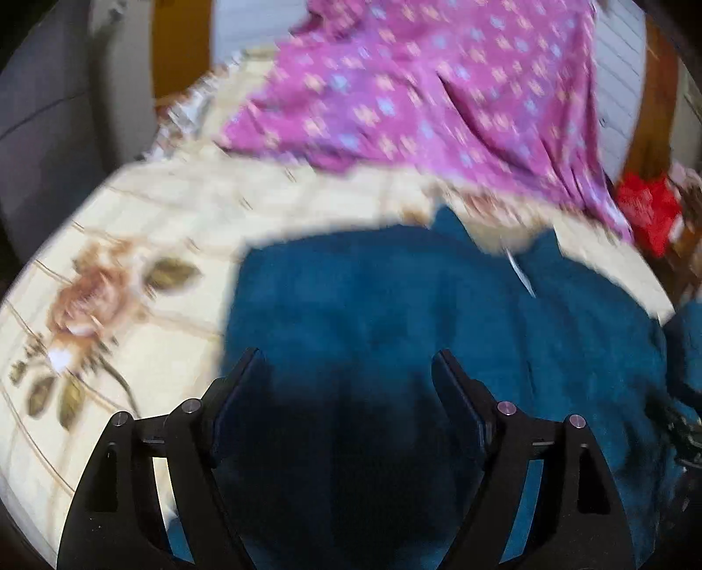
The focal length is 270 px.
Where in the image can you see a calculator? I can't answer that: there isn't a calculator in the photo.
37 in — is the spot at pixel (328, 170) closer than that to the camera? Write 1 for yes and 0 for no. 1
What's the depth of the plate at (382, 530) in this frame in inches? I can't find the plate in this picture.
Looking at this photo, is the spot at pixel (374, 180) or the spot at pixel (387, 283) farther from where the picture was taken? The spot at pixel (374, 180).
